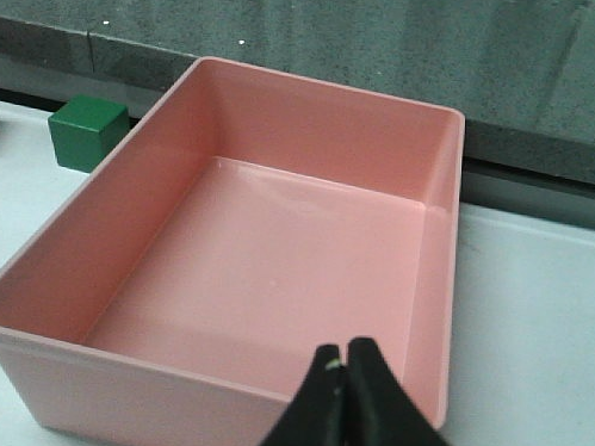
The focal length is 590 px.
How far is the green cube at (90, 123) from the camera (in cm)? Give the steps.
Real span: about 6.9 cm
Edge pixels: (56, 158), (111, 103)
Span in pixels = sqrt((111 - 56)^2 + (158 - 103)^2) = 78 px
Distance = focal length * real span / span in pixels = 590 * 6.9 / 78 = 52.2 cm
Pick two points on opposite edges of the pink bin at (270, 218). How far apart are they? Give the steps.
Real span: about 23.8 cm
Edge pixels: (45, 225), (449, 313)
Span in pixels = sqrt((449 - 45)^2 + (313 - 225)^2) = 413 px
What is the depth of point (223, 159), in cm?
57.5
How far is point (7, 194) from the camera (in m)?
0.501
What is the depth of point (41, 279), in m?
0.340
